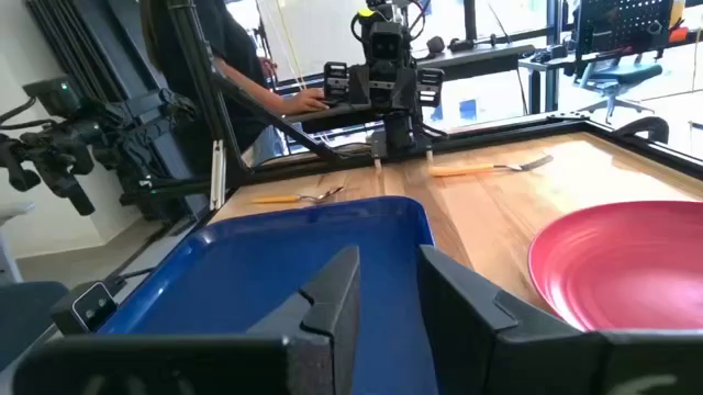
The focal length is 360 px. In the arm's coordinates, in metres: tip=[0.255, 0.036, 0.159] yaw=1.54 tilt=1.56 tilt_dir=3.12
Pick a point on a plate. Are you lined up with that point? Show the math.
Plate: pixel (616, 257)
Spot straight below the gripper: below the image
Gap right in the image ≈ 0.216 m
Gap up in the image ≈ 0.207 m
Image right, in the arm's axes = (cos(yaw), sin(yaw)) = (cos(1.54), sin(1.54)) = (0.031, 1.000)
Image up, in the arm's axes = (-sin(yaw), cos(yaw)) = (-1.000, 0.031)
Move = gap right × image right + gap up × image up = 0.216 × (0.031, 1.000) + 0.207 × (-1.000, 0.031) = (-0.200, 0.222) m
New position = tip + move = (0.255, 0.036) + (-0.200, 0.222) = (0.055, 0.258) m
Length of the move = √((-0.200)² + 0.222²) = 0.299 m
Lined up (within 0.02 m)? 0.299 ≥ 0.02, so no
